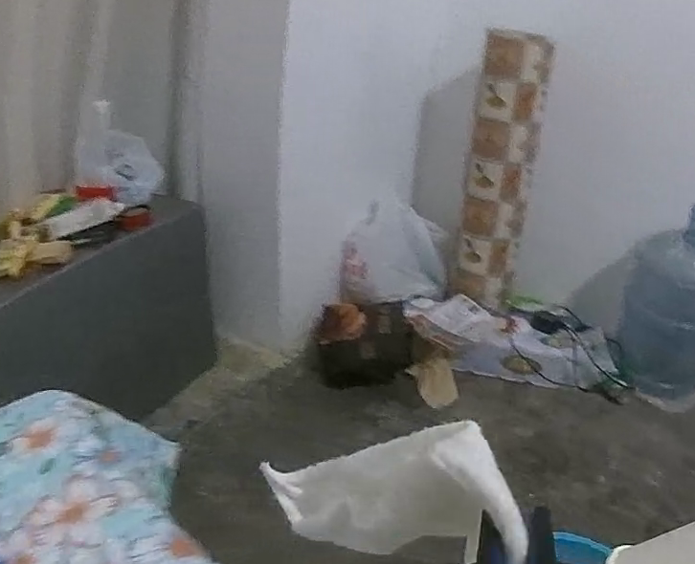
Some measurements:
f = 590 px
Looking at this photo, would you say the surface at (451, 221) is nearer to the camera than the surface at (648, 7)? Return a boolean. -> false
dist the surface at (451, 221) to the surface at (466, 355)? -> 0.48 m
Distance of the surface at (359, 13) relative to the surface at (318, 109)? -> 0.25 m
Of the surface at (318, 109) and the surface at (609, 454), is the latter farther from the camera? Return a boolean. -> false
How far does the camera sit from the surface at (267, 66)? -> 1.21 m
